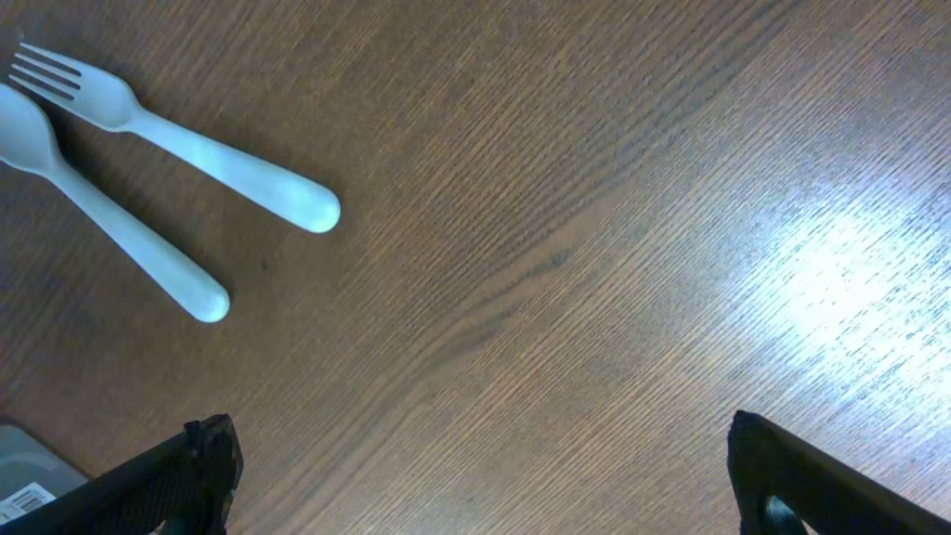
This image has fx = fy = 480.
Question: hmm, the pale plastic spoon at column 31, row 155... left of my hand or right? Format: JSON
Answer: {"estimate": "left"}

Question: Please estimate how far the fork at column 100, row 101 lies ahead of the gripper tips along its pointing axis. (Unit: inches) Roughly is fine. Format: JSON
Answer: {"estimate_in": 6}

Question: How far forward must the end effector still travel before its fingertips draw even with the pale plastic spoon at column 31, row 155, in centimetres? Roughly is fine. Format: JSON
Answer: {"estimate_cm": 16}

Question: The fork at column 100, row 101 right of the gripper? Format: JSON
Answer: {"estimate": false}

